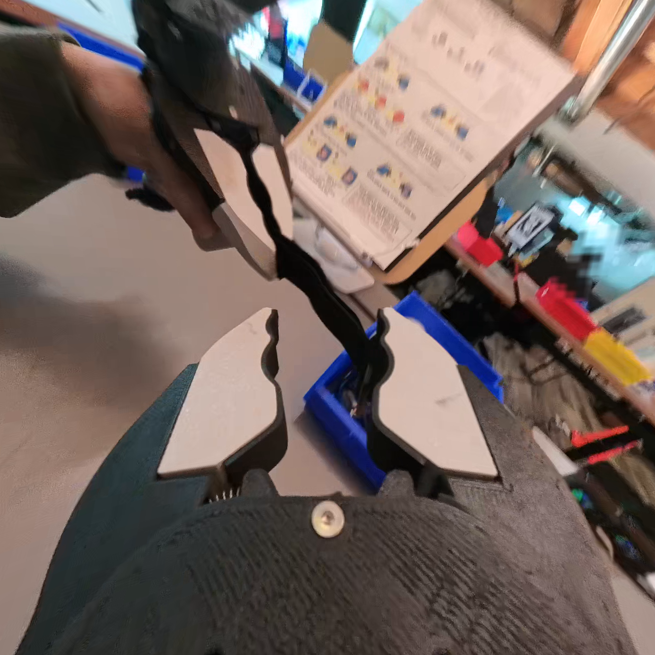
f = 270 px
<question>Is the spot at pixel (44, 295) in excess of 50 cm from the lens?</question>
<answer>Nope.</answer>
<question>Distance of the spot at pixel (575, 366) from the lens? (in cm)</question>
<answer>149.2 cm.</answer>
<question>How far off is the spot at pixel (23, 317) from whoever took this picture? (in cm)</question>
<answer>23.5 cm.</answer>
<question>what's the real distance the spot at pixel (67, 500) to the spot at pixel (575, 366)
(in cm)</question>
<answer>200.6 cm.</answer>
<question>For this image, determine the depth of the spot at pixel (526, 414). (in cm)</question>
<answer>245.1 cm.</answer>
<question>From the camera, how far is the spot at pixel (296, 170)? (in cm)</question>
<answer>49.5 cm.</answer>
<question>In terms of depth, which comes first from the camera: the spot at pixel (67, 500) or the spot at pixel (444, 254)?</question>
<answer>The spot at pixel (67, 500).</answer>
